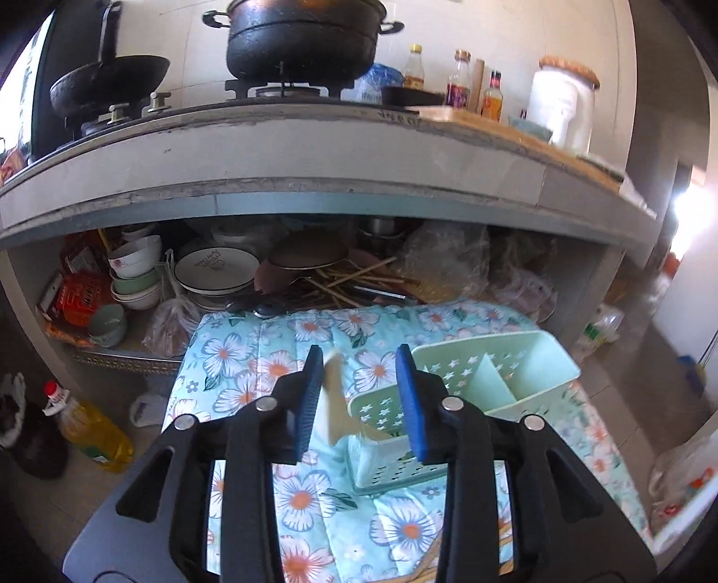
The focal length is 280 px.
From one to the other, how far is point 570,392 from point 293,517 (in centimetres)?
40.9

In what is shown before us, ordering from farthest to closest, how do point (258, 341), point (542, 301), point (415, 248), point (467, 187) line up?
point (542, 301)
point (415, 248)
point (258, 341)
point (467, 187)

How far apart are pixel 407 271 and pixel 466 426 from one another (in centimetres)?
49.9

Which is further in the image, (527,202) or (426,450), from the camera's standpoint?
(527,202)

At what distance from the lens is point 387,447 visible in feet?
0.46

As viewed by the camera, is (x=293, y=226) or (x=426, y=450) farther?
(x=293, y=226)

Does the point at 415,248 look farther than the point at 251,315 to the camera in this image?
Yes

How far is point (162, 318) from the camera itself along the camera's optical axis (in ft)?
1.48

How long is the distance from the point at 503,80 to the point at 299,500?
1.12 metres

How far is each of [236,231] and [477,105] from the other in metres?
0.80

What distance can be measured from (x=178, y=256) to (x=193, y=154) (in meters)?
0.47

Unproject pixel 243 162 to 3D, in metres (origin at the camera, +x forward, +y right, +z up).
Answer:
(0.206, -0.101, 0.106)

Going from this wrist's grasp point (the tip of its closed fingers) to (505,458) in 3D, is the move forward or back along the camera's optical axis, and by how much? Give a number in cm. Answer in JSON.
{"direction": "back", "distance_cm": 6.9}

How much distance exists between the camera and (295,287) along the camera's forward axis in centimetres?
55.8

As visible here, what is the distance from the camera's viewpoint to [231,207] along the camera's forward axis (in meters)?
0.27

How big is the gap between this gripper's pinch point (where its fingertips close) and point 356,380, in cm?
20.0

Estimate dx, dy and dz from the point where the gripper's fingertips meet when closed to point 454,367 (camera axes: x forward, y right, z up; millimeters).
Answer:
(82, 78, -33)

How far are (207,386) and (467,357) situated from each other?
0.923 ft

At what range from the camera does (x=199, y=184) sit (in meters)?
0.21

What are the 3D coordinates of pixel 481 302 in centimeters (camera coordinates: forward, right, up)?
(47.4, 22.1, -3.2)

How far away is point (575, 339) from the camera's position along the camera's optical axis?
633 mm

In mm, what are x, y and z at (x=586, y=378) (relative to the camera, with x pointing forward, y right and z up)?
(931, 1076, -444)

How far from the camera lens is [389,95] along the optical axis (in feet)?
1.65

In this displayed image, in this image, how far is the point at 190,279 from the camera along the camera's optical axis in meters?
0.51

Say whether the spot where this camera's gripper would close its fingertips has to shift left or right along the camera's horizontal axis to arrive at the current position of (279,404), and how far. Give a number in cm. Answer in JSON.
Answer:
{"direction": "left", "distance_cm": 2.5}

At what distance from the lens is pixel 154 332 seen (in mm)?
440

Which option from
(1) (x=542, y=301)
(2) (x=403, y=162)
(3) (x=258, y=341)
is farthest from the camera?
(1) (x=542, y=301)
